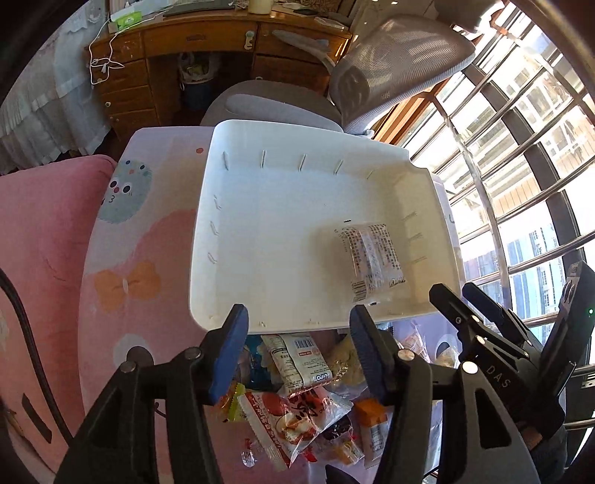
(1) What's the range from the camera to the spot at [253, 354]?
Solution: 25.2 cm
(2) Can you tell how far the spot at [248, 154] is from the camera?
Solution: 30.3 cm
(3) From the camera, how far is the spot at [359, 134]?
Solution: 49.9 cm
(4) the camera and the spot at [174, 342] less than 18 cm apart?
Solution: no
